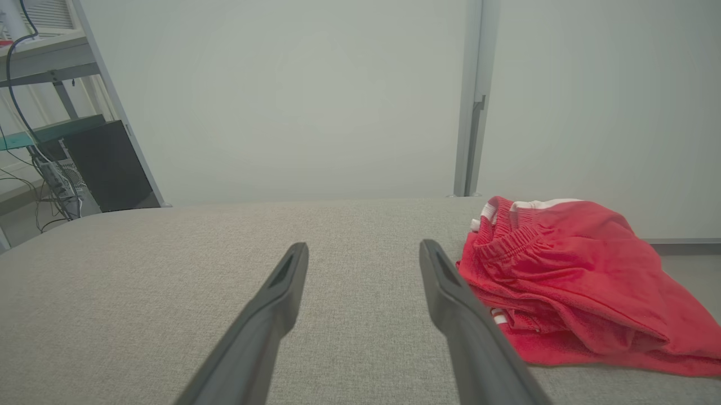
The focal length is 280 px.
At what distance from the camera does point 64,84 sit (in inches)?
49.12

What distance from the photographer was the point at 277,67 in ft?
2.29

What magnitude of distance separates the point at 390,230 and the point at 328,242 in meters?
0.09

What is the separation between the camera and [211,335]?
26.4 centimetres

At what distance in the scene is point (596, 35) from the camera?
0.59 metres

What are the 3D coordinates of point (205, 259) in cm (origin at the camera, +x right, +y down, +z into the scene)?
(-20.7, 4.6, 36.8)

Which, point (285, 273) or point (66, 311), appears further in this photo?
point (66, 311)

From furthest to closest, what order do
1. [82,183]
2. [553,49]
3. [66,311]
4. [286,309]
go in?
[82,183], [553,49], [66,311], [286,309]

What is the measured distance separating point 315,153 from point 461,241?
56.5cm

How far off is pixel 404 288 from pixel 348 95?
590 mm

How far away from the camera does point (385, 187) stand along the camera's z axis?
0.84 metres

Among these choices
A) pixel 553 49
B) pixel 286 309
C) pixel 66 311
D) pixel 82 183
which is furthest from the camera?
pixel 82 183

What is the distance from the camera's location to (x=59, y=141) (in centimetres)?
107.7

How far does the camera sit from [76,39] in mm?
695

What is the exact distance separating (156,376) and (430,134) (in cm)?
73.1

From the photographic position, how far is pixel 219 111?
0.77 metres

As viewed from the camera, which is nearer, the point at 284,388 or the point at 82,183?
the point at 284,388

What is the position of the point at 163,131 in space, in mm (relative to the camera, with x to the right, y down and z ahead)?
(-594, -283, 823)

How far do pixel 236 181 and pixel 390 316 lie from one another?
30.79 inches

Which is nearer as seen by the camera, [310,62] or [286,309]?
[286,309]

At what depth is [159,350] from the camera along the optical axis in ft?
0.84

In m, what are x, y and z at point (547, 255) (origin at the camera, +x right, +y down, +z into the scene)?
(0.153, 0.025, 0.225)

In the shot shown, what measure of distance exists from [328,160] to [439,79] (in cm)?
35.9
